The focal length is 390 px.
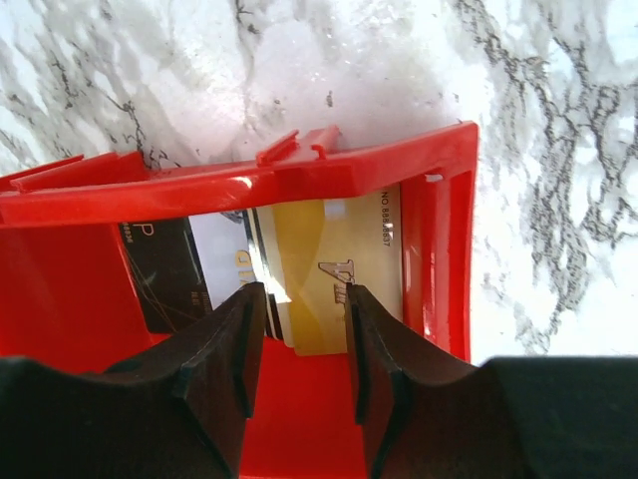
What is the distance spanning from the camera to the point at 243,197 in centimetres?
10.0

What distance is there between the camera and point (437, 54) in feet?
0.497

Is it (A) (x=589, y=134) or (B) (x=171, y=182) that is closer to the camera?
(B) (x=171, y=182)

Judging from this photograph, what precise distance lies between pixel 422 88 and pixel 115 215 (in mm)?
122

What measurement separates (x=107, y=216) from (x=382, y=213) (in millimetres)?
104

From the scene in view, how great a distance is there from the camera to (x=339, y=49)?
155 mm

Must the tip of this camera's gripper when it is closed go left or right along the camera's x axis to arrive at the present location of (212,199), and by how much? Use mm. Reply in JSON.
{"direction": "left", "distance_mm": 22}

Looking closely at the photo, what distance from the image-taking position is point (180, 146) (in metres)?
0.178

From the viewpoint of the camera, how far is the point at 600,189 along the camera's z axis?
0.540 feet

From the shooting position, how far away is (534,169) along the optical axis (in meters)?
0.164

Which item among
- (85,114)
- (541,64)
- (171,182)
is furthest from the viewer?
(85,114)

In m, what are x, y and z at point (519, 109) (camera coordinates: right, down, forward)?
(0.079, -0.054, 0.156)

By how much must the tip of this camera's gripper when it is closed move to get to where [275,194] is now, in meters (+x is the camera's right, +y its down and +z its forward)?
(-0.005, -0.031, -0.051)

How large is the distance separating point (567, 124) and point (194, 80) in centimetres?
15.5

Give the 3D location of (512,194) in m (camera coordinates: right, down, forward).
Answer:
(0.083, -0.022, 0.169)

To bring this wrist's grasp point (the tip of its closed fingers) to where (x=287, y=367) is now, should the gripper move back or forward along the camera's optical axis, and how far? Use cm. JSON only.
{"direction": "forward", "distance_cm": 5.1}

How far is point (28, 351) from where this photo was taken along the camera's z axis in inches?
5.81

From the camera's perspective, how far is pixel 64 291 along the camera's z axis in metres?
0.163

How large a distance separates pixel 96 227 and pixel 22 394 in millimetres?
171

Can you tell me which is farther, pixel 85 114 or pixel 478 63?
pixel 85 114

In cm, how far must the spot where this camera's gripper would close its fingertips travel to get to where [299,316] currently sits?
5.0

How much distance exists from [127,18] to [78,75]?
0.035 metres

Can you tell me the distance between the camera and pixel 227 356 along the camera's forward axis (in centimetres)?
9.1

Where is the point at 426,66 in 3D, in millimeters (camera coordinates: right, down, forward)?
(41, -70, 154)

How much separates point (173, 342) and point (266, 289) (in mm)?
104

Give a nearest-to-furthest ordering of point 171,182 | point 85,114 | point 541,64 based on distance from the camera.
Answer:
point 171,182, point 541,64, point 85,114

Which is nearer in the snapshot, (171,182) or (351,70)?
(171,182)
